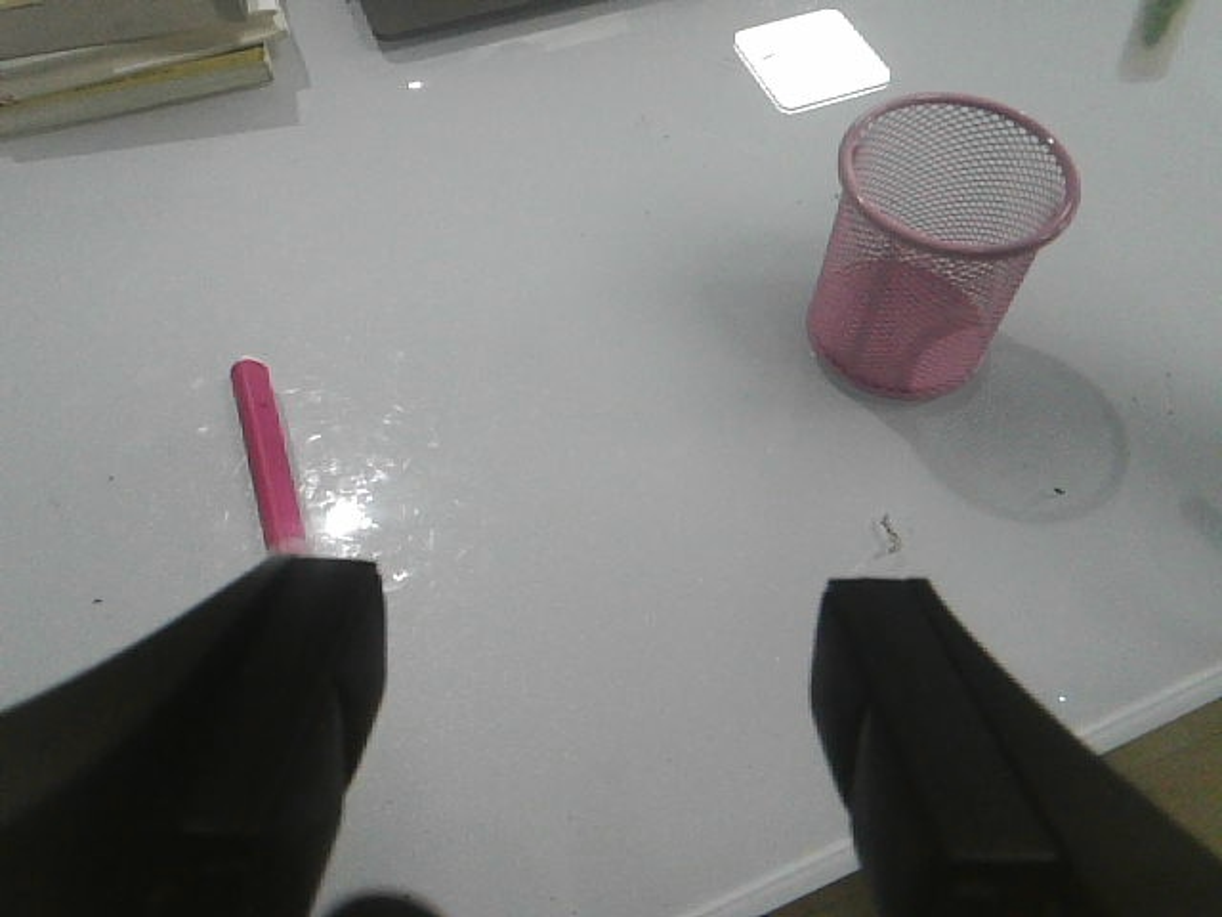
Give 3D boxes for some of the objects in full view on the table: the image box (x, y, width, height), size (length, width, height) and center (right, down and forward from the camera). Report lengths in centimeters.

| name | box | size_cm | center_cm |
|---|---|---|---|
| pink mesh pen holder | [808, 94, 271, 305] | [8.4, 8.4, 10.1] | [13.1, -8.4, 39.4] |

